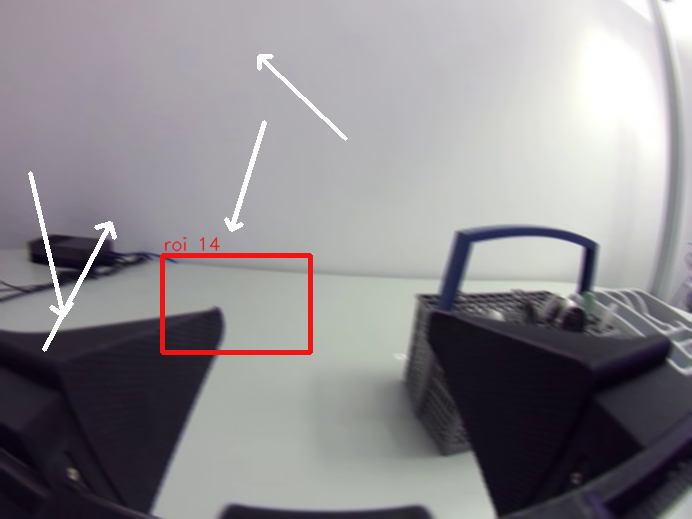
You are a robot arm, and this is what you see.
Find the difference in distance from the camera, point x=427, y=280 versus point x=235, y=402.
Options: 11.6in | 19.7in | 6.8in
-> 19.7in
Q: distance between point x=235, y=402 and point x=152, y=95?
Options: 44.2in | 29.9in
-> 29.9in
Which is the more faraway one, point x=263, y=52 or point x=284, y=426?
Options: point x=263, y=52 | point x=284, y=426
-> point x=263, y=52
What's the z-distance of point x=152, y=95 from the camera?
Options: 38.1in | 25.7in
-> 25.7in
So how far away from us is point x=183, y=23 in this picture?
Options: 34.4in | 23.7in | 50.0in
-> 23.7in
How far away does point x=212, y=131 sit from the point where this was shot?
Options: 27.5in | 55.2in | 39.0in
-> 27.5in
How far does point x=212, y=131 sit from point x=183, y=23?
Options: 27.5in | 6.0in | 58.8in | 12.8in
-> 12.8in
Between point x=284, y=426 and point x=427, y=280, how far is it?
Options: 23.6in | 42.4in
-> 23.6in
